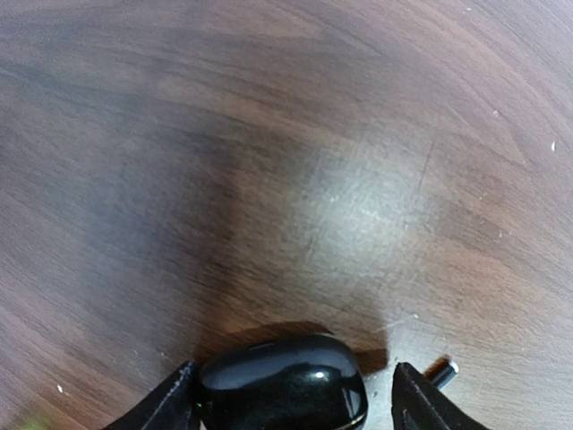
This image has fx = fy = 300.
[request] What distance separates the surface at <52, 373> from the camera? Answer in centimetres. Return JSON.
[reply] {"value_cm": 9.2}
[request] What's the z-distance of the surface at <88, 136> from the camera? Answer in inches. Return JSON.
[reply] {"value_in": 3.5}
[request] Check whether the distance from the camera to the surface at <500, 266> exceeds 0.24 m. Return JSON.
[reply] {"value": false}
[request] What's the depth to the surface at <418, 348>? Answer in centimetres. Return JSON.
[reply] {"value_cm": 10.0}
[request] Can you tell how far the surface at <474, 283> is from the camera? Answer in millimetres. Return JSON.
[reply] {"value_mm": 100}
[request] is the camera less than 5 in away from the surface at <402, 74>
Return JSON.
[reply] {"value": true}
